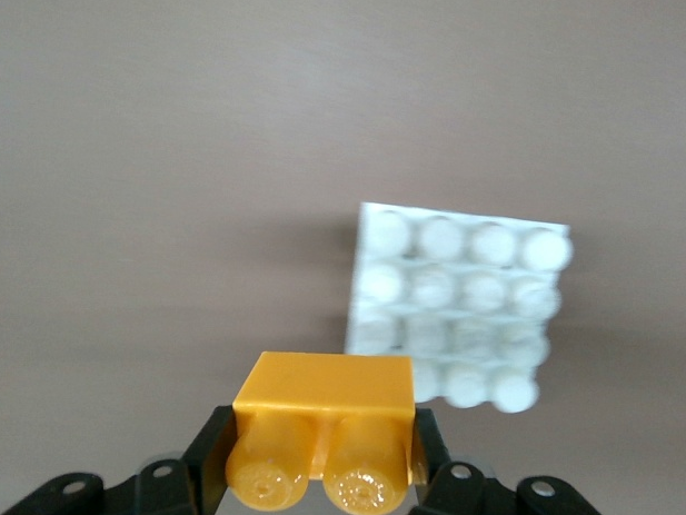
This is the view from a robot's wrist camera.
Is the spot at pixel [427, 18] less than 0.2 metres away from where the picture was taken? no
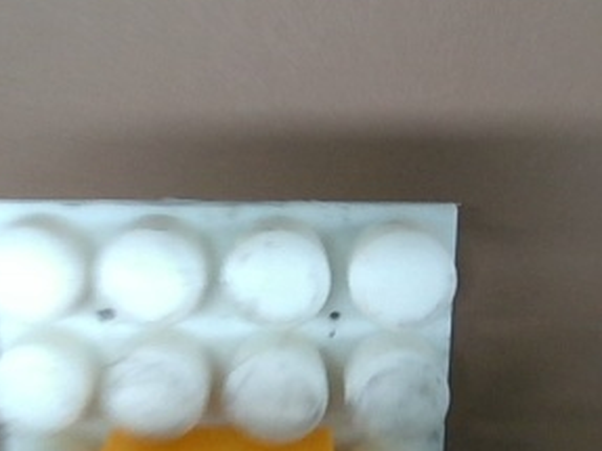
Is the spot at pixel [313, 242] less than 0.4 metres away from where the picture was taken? yes
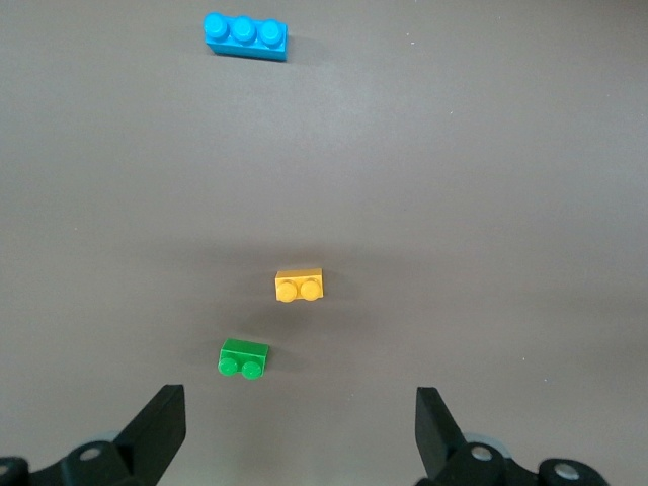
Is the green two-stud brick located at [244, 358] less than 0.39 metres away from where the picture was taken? no
